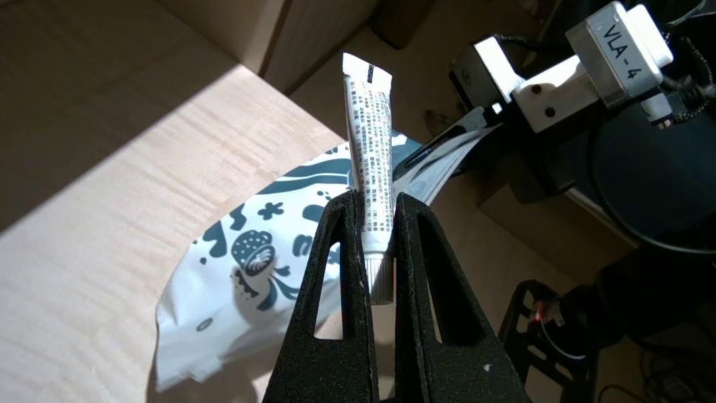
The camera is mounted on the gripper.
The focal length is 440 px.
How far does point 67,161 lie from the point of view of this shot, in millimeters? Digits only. 285
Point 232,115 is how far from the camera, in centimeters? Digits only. 36.9
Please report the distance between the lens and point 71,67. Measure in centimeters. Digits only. 32.5
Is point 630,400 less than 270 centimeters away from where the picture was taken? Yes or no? Yes.
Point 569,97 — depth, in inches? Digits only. 10.4
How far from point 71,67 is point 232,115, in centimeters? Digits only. 12.3
